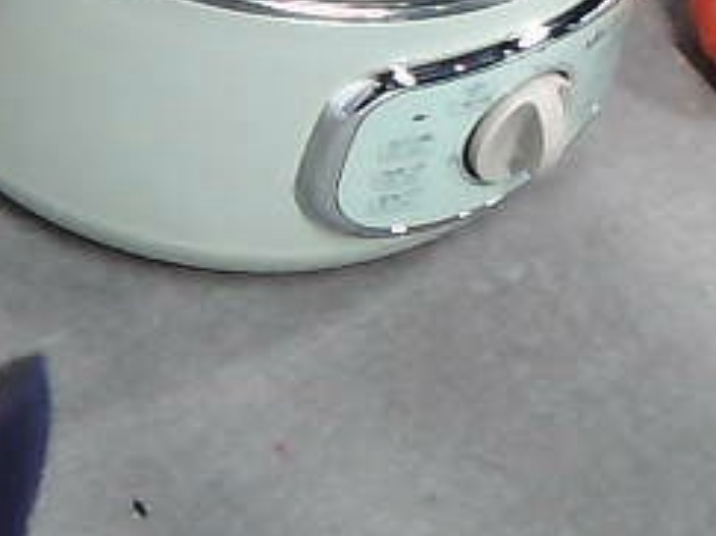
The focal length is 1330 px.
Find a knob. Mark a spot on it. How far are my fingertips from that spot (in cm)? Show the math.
Where the fingertips would meet: pixel (504, 392), depth ≈ 13.3 cm
Knob: pixel (520, 136), depth ≈ 38.6 cm
Forward = object depth − fingertip depth = 38.6 − 13.3 = 25.3 cm
Right of the fingertips ≈ 0.4 cm
Down from the fingertips ≈ -2.3 cm
Distance = √(forward² + right² + down²) = √(25.3² + 0.4² + (-2.3)²) = 25.4 cm
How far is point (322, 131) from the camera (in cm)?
35.8
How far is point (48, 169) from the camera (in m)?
0.384
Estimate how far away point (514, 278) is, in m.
0.461
